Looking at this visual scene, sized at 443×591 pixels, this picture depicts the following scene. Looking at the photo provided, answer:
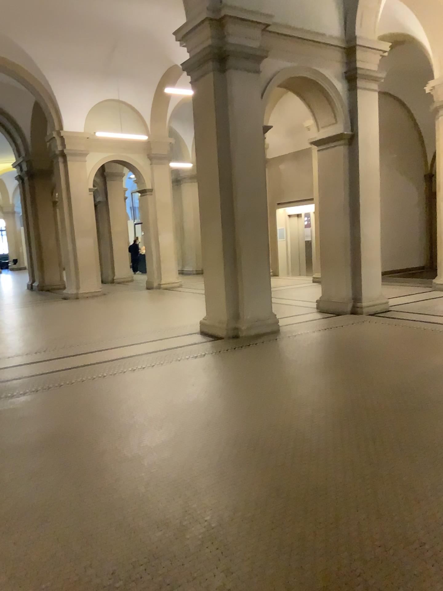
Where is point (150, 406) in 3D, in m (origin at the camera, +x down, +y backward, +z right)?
(1.08, -4.50, -0.65)

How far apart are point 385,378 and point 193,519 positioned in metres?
2.72

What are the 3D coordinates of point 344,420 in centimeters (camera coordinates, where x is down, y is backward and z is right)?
(104, -390, 98)

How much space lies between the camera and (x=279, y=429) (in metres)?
3.81

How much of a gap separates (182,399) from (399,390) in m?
1.99

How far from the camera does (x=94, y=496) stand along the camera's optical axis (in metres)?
2.99

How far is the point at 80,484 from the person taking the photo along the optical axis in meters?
3.15

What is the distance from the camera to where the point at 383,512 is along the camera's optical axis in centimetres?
265

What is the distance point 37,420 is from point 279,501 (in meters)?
2.49

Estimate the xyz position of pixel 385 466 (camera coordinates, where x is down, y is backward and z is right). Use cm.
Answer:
(114, -315, 106)

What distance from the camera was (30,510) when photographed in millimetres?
2875

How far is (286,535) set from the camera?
8.22 ft

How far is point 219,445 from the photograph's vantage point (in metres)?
3.59

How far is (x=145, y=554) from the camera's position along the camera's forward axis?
95.0 inches

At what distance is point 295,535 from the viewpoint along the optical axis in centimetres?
250

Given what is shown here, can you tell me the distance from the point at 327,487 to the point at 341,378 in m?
2.01
